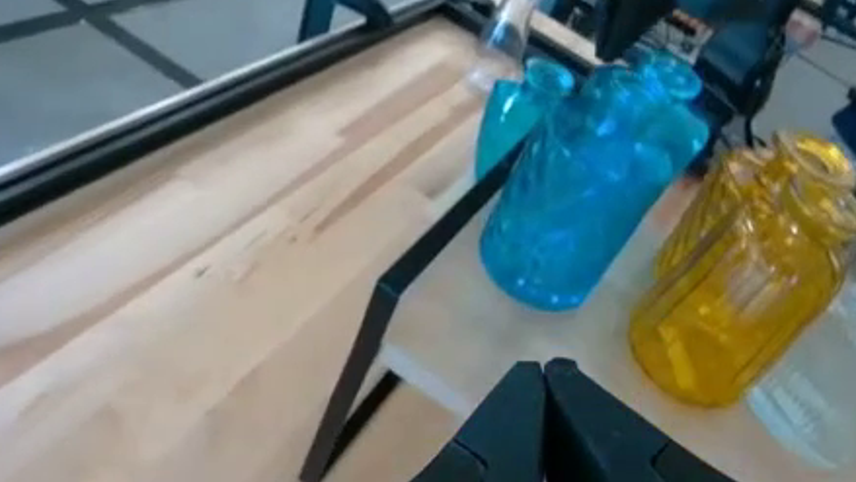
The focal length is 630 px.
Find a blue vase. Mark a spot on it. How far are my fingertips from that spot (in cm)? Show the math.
Where the fingertips would meet: at (548, 391), depth ≈ 11.0 cm
Blue vase: at (591, 174), depth ≈ 26.9 cm
Ahead = object depth - fingertip depth = 26.9 - 11.0 = 15.9 cm
Right of the fingertips ≈ 3.3 cm
Down from the fingertips ≈ -6.4 cm
Distance = sqrt(ahead^2 + right^2 + down^2) = sqrt(15.9^2 + 3.3^2 + (-6.4)^2) = 17.5 cm
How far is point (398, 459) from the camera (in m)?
0.391
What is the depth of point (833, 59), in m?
2.747
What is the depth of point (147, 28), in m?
2.016
